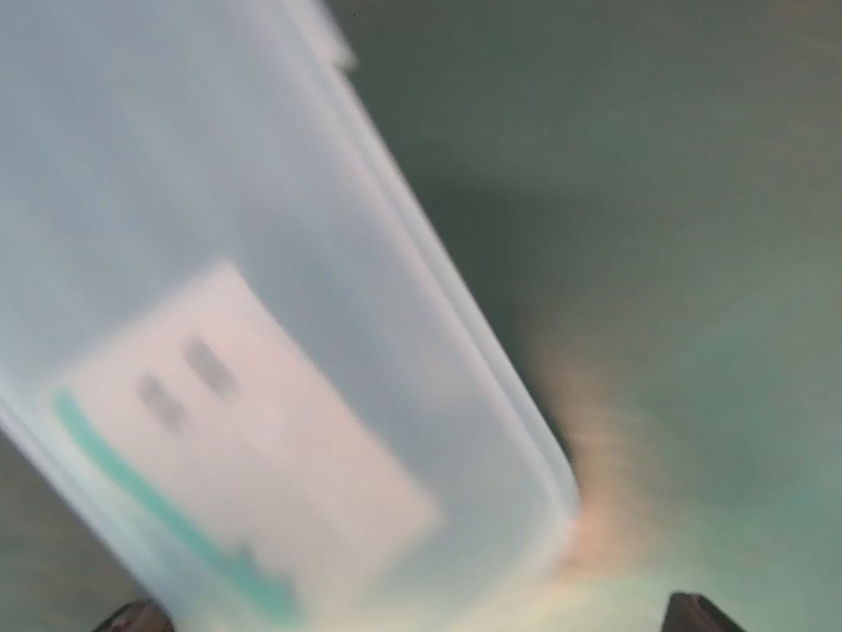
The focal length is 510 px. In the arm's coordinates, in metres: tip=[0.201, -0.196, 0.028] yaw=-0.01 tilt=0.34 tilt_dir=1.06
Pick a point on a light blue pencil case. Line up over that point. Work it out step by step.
Light blue pencil case: pixel (142, 200)
Going straight down, the gripper lands at: (406, 547)
Offset right in the image ≈ -0.048 m
Offset up in the image ≈ 0.070 m
Image right, in the arm's axes = (cos(yaw), sin(yaw)) = (cos(-0.01), sin(-0.01)) = (1.000, -0.010)
Image up, in the arm's axes = (-sin(yaw), cos(yaw)) = (0.010, 1.000)
Move = offset right × image right + offset up × image up = -0.048 × (1.000, -0.010) + 0.070 × (0.010, 1.000) = (-0.047, 0.070) m
Target = tip + move = (0.201, -0.196) + (-0.047, 0.070) = (0.154, -0.126) m
Length of the move = √((-0.047)² + 0.070²) = 0.084 m
Lined up already (within 0.02 m)? 0.084 ≥ 0.02, so no
